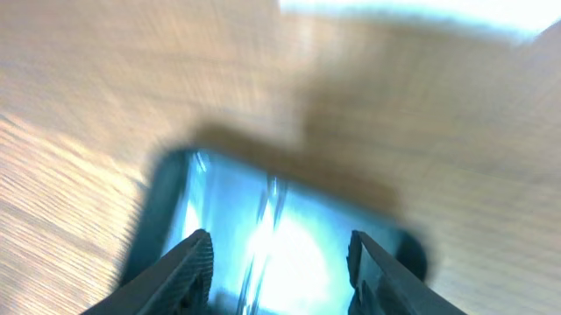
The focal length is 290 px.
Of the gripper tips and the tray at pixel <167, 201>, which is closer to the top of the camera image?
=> The tray at pixel <167, 201>.
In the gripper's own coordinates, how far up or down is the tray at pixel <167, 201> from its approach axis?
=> Down 2.3in.
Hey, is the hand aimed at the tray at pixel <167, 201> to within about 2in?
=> No.
